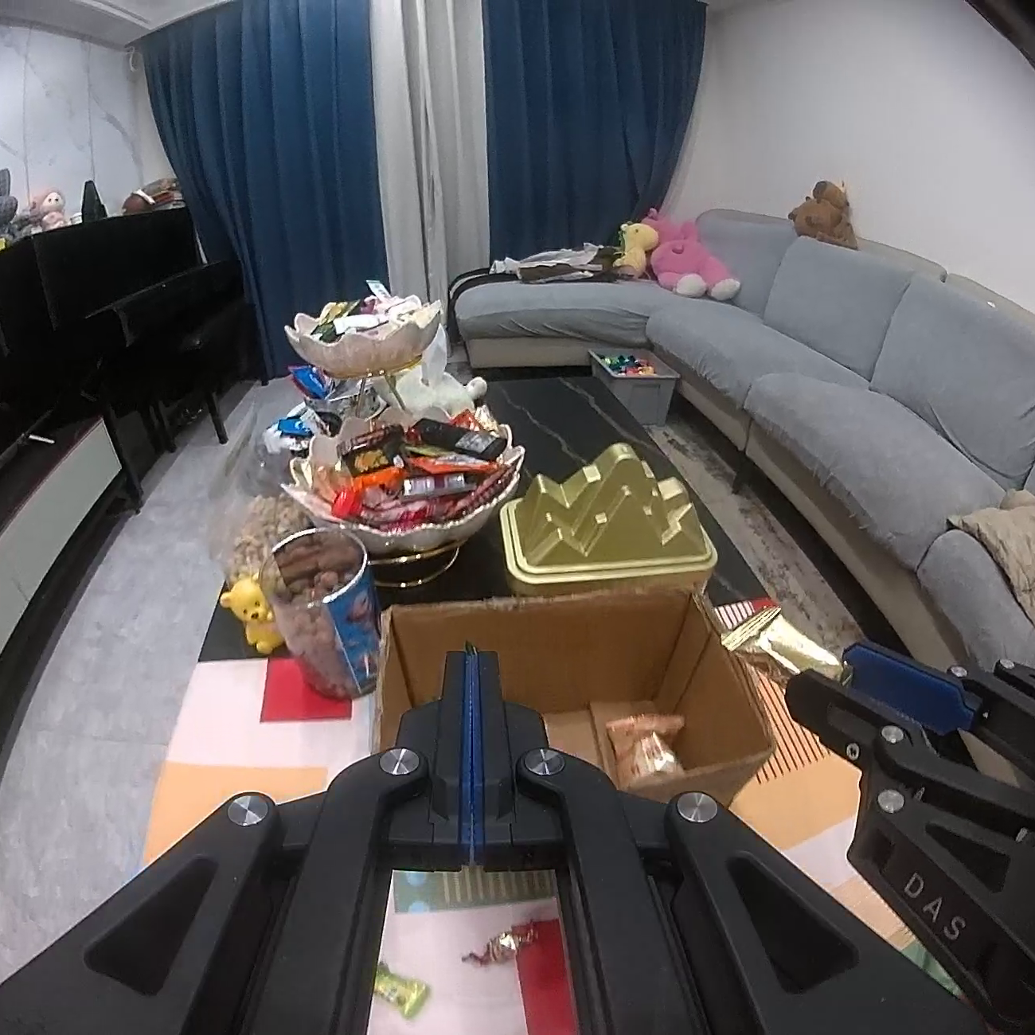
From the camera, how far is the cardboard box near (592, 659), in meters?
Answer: 0.377 m.
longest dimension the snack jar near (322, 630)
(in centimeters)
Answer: 16.2 cm.
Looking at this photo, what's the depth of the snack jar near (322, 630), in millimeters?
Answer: 388 mm.
